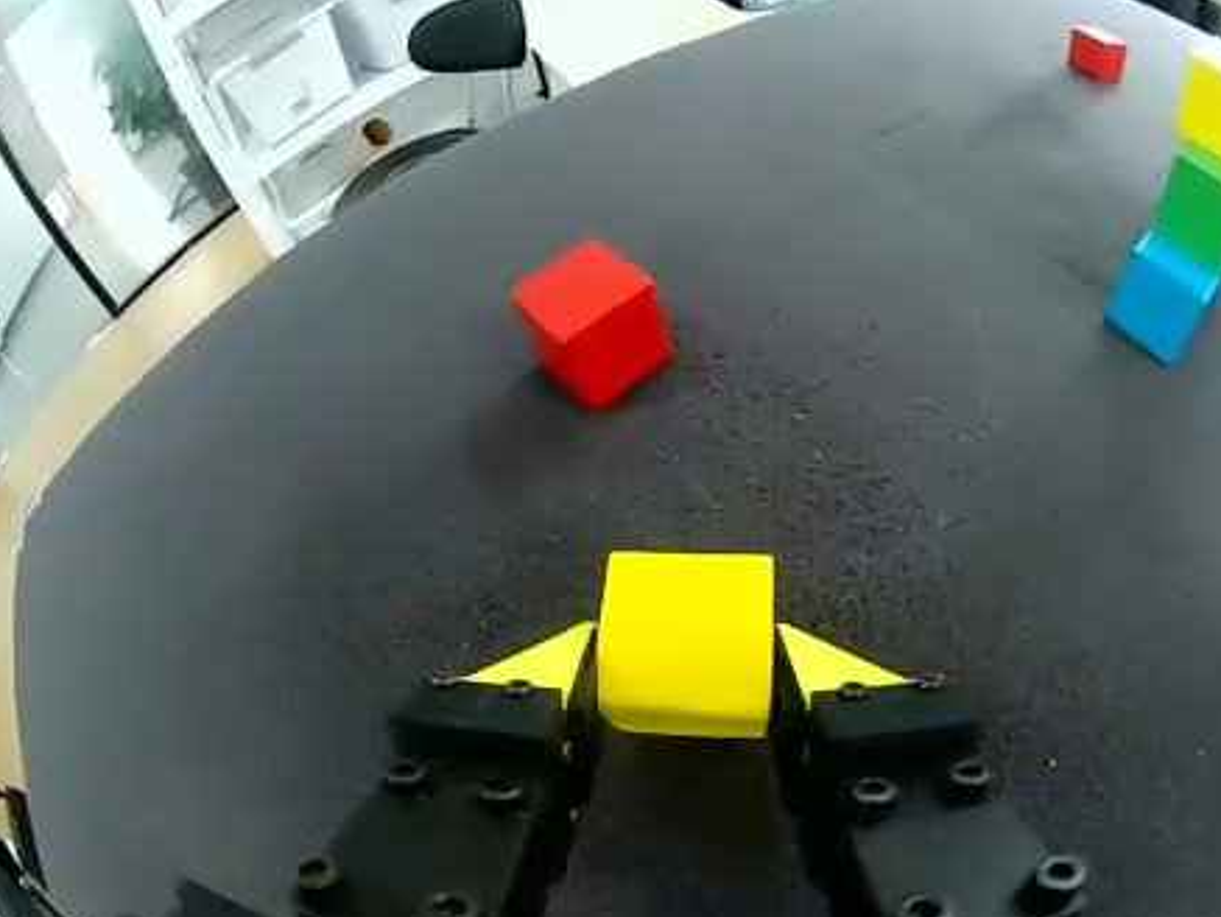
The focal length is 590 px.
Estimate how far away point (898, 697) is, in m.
0.07
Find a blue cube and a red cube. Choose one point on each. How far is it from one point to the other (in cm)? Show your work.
Blue cube: at (1163, 292), depth ~ 13.4 cm
Red cube: at (590, 311), depth ~ 15.0 cm
Difference across the image ~ 17.2 cm
Depth difference = 15.0 - 13.4 = 1.6 cm
Distance = sqrt(difference across the image**2 + depth difference**2) = sqrt(17.2**2 + 1.6**2) = 17.3 cm
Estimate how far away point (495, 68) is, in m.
0.81
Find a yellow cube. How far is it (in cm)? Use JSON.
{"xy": [685, 647], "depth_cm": 9.7}
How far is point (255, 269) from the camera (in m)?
1.75
